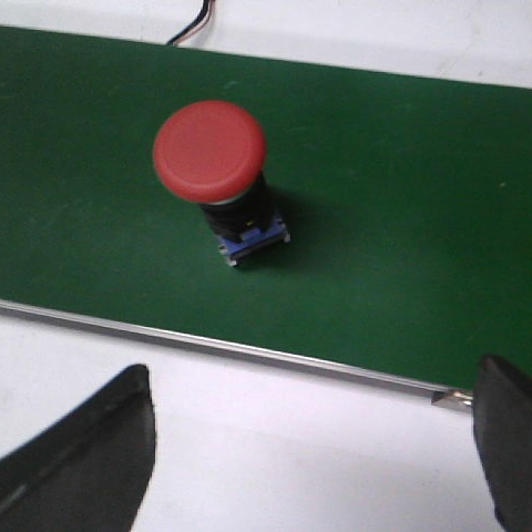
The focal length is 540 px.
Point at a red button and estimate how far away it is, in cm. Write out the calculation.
Location: (210, 146)
Endpoints: (153, 151), (265, 151)
Span in the image = 265 - 153 = 112 px
Physical span ≈ 3.7 cm
Distance from the camera = focal length * physical span / span in the image = 540 * 3.7 / 112 = 17.8 cm
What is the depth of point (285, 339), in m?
0.235
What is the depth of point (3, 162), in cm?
27.1
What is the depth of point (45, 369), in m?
0.309
